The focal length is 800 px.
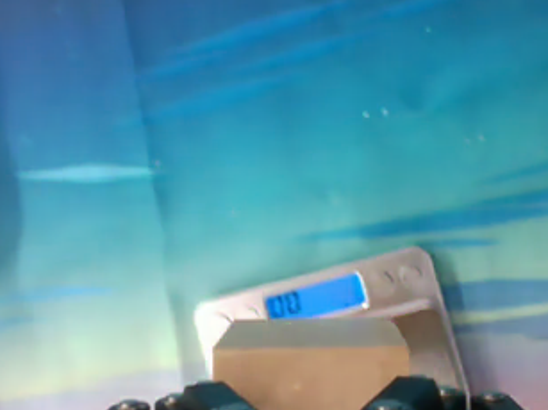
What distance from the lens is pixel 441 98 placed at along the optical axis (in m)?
0.351

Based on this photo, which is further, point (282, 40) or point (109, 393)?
point (109, 393)

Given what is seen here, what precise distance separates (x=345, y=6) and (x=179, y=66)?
0.263 ft

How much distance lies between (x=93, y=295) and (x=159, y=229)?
44 mm

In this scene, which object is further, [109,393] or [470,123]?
[109,393]

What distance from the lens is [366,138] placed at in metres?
0.358

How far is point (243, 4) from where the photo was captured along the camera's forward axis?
361 millimetres

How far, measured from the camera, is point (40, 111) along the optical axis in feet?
1.244

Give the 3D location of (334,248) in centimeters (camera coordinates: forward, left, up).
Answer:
(36.4, -2.7, -2.0)

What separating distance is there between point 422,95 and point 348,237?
0.236ft

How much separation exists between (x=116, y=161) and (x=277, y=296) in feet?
0.317

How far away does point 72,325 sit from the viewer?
386 mm

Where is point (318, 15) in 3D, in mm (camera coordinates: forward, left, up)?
(356, -20, 85)

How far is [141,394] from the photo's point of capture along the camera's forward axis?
38.3cm

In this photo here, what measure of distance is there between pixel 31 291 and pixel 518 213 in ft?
0.743

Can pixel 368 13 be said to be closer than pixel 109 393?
Yes

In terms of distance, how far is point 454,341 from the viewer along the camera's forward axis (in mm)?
357

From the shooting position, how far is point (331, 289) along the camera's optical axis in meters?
0.359

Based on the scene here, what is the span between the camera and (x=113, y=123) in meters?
0.374

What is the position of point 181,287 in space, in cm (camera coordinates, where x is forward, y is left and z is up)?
(37.6, 4.2, -3.8)

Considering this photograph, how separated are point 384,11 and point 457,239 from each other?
10.7 centimetres
